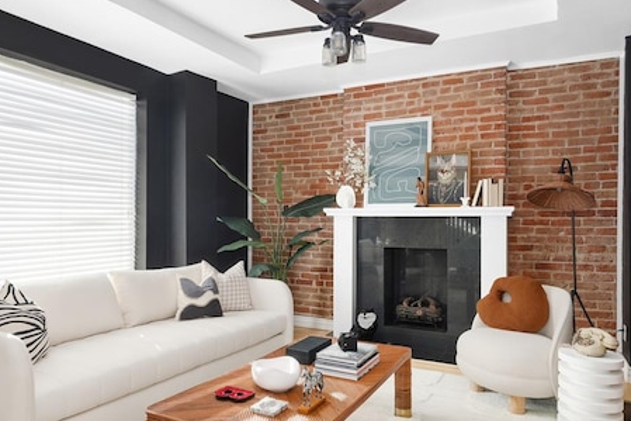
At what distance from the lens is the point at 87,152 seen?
12.9 ft

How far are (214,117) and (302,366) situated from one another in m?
3.07

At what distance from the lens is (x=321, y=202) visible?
466 cm

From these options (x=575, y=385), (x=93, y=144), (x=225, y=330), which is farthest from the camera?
(x=93, y=144)

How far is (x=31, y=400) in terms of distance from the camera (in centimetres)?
198

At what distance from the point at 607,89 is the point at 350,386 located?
3.32 m

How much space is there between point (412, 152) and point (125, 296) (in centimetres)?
274

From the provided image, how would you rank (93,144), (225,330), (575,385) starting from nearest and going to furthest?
(575,385)
(225,330)
(93,144)

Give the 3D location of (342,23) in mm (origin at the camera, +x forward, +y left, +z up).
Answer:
(2771, -158, 1083)

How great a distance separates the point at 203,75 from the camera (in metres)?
4.63

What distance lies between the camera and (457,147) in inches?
165

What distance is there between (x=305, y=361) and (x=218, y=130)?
331 cm

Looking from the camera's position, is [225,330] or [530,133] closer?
[225,330]

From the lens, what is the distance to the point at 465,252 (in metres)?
3.99

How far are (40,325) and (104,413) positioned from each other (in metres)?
0.59

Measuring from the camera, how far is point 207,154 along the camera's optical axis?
4703 mm

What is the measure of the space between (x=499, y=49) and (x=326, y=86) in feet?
5.91

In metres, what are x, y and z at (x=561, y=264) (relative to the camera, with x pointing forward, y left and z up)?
(3.91, -2.11, -0.46)

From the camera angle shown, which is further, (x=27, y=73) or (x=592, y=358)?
(x=27, y=73)

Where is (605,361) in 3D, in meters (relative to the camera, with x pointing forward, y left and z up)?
(2.35, -1.51, -0.79)

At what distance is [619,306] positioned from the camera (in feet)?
12.2

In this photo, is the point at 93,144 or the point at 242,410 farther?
the point at 93,144

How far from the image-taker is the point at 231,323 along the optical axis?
3.41m
